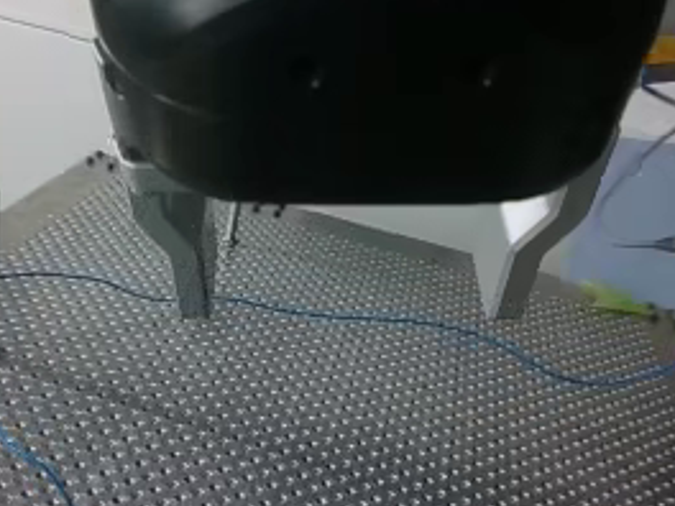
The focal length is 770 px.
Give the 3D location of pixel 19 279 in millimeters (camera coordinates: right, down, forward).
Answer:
(-318, 27, 762)

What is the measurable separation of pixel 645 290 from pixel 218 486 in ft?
2.37

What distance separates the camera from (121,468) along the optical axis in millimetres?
575

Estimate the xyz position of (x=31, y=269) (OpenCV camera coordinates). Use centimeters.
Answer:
(-31.5, 1.7, 78.6)

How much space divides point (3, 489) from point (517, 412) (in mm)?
466

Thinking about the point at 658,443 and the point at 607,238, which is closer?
the point at 658,443

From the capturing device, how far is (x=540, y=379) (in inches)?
32.36

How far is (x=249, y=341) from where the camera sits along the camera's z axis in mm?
760

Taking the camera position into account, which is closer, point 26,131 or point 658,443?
point 658,443

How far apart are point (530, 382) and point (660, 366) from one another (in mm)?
189

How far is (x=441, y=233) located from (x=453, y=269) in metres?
0.53

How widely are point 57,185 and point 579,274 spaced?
2.344 feet

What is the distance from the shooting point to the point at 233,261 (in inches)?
35.24

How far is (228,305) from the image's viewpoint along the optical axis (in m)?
0.81

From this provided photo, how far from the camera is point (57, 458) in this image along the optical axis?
22.39 inches

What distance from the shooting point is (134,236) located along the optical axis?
89.7 cm

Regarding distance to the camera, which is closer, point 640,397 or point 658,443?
point 658,443

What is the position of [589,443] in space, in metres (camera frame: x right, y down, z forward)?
(0.234, 0.178, 0.741)

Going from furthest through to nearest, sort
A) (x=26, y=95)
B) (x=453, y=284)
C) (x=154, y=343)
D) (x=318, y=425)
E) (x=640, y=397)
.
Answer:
(x=26, y=95), (x=453, y=284), (x=640, y=397), (x=154, y=343), (x=318, y=425)

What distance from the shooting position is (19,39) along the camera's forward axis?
151.0 centimetres

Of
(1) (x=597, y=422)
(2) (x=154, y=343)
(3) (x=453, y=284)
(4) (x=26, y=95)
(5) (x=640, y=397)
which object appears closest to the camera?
(2) (x=154, y=343)

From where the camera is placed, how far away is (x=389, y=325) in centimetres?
84.7

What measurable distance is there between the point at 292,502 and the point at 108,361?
0.710ft
